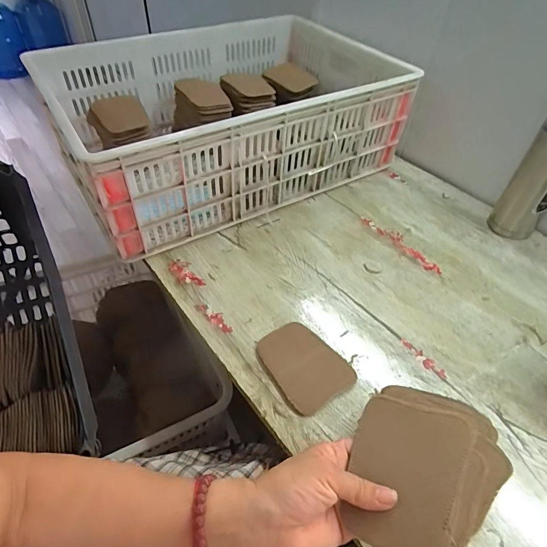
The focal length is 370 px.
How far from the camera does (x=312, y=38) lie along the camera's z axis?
83.5 cm

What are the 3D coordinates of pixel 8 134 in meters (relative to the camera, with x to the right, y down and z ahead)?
(-1.641, -0.854, 2.279)

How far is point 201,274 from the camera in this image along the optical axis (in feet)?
1.900

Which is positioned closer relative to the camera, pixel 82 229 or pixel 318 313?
pixel 318 313

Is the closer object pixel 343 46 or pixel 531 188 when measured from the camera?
pixel 531 188

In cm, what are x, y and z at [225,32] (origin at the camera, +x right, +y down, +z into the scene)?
(-10.9, -54.0, 85.5)

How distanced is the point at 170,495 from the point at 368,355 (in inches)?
11.88

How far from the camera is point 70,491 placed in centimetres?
27.1

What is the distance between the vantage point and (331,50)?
2.631 feet

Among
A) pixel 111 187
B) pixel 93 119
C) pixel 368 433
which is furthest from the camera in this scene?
pixel 93 119

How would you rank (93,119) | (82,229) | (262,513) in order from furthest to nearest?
(82,229) → (93,119) → (262,513)

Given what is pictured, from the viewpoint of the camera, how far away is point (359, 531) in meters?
0.291

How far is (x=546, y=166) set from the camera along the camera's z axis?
1.959 ft

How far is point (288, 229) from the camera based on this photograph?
67.0 centimetres

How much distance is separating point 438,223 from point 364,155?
19.9 centimetres

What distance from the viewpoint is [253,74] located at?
0.955 meters

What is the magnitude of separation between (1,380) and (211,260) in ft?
1.306

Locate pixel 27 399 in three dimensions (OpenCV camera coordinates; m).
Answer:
(-0.408, 0.210, 0.596)

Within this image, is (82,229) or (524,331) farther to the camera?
(82,229)

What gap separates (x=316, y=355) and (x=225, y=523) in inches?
9.62

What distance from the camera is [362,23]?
92.8 cm

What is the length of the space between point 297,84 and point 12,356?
2.671 ft

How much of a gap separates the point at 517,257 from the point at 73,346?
2.349 feet
